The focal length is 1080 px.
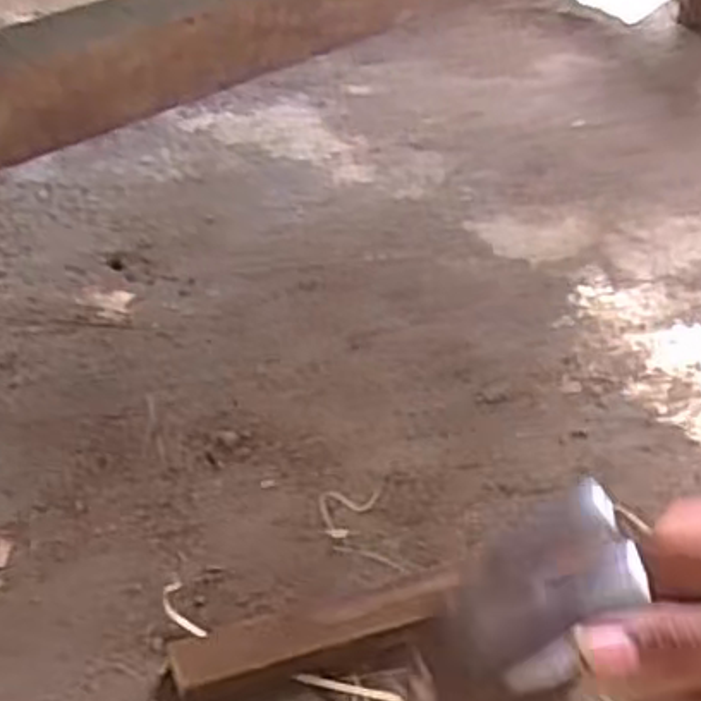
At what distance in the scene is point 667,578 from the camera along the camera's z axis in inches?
13.22

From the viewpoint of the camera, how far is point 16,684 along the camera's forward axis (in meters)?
0.533

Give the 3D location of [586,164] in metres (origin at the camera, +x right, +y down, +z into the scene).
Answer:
(0.192, -0.151, 0.892)

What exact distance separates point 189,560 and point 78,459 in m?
0.099

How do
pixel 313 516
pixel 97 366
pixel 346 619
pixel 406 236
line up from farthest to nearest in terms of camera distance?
pixel 406 236
pixel 97 366
pixel 313 516
pixel 346 619

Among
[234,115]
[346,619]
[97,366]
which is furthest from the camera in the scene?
[234,115]

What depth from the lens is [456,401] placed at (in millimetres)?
695

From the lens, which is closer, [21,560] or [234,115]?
[21,560]

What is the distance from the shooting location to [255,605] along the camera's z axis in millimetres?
579

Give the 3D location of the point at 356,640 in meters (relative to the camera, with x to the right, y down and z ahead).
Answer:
(0.003, 0.147, 0.543)

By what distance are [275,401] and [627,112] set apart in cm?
46.3

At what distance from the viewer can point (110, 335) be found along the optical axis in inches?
28.13

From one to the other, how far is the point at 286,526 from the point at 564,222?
0.357 meters

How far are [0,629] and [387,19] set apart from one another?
476 millimetres

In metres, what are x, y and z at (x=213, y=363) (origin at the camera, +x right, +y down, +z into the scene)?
(-0.089, 0.009, 0.704)

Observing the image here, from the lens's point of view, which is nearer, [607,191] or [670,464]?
[670,464]

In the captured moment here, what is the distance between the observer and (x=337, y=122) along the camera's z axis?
90.7 centimetres

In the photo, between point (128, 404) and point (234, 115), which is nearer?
point (128, 404)

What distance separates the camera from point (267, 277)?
769 millimetres

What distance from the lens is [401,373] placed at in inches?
27.95

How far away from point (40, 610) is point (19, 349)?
0.197 m

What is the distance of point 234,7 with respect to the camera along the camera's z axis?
2.210ft

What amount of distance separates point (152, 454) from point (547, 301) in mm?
303
